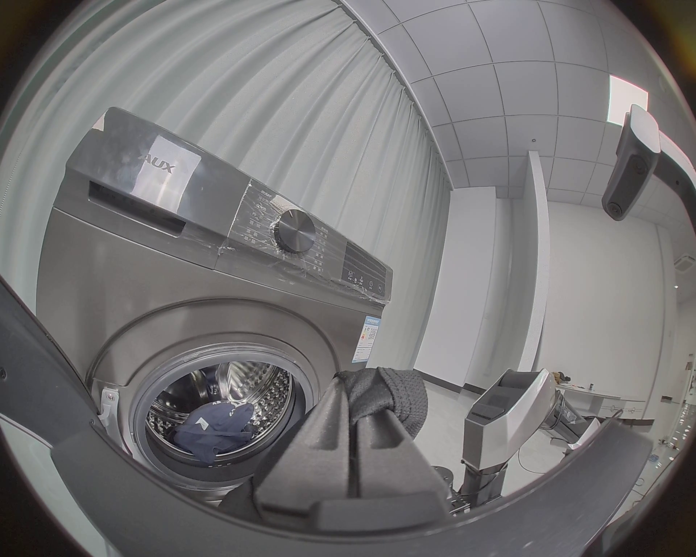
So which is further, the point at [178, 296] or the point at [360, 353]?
The point at [360, 353] is further away.
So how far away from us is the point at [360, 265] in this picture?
38cm or so.
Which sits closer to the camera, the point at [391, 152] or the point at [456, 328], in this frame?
Looks like the point at [391, 152].
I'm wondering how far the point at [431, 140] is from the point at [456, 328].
They're about 230cm apart.
